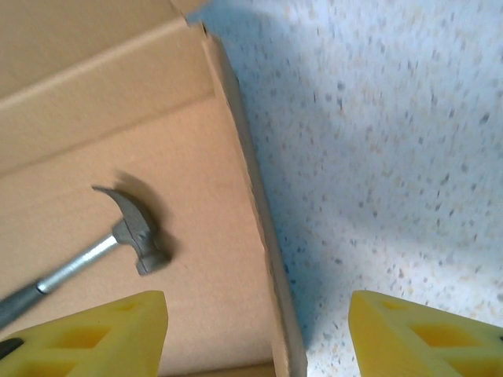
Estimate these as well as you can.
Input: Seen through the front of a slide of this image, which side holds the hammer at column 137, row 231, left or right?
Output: left
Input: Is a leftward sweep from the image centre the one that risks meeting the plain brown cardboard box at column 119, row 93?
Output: yes
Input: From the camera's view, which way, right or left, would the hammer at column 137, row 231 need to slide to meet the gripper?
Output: right
